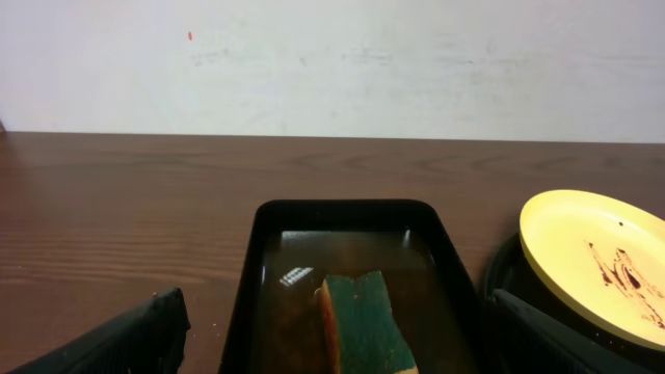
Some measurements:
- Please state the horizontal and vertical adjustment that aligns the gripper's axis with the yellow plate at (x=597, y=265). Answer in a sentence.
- The gripper should go 26cm to the right and 14cm down.
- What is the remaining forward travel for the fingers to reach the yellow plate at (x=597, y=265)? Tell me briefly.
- Approximately 19cm.
